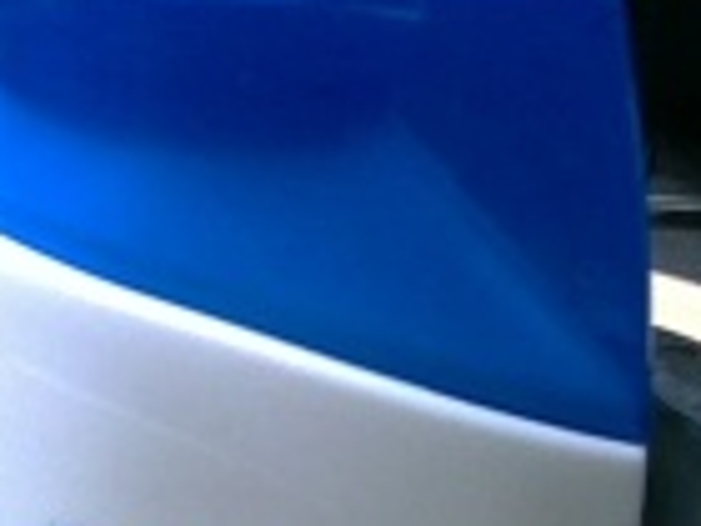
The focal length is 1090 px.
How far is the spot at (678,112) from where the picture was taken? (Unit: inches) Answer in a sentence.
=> Along the camera's viewing axis, the spot at (678,112) is 67 in out.
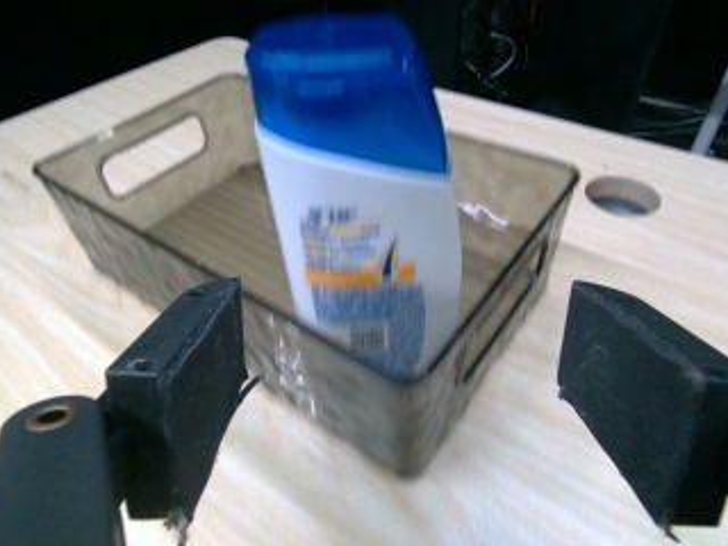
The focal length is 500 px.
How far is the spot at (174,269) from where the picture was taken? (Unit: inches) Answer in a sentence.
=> Along the camera's viewing axis, the spot at (174,269) is 9 in out.
